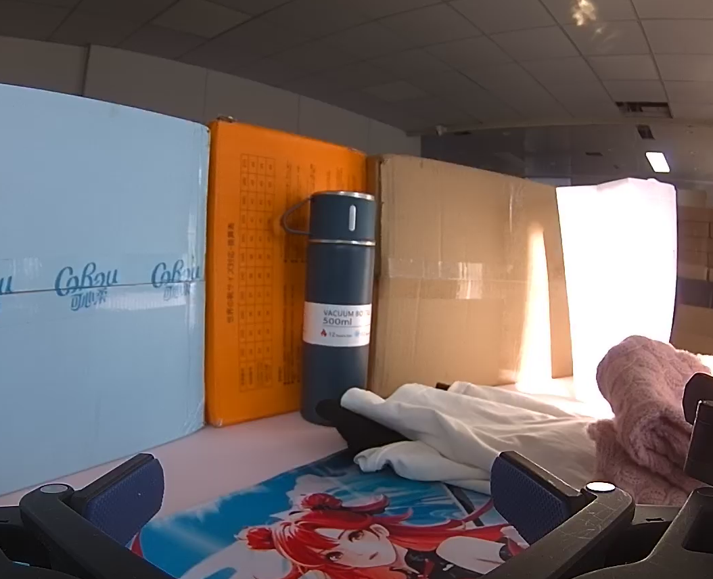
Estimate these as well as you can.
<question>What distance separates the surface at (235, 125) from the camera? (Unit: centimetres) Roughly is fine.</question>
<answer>The depth of the surface at (235, 125) is 44 cm.</answer>
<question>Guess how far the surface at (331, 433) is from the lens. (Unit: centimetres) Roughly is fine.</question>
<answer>The surface at (331, 433) is at a depth of 44 cm.</answer>
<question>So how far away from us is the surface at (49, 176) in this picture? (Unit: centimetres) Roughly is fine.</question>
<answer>The surface at (49, 176) lies at roughly 29 cm from the camera.</answer>
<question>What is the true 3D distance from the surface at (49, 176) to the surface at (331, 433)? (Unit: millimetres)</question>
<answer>Measured point to point, the surface at (49, 176) and the surface at (331, 433) are 316 mm apart.</answer>
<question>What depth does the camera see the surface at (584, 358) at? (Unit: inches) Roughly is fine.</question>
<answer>Along the camera's viewing axis, the surface at (584, 358) is 23 in out.</answer>
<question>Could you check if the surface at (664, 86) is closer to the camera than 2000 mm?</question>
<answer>No</answer>
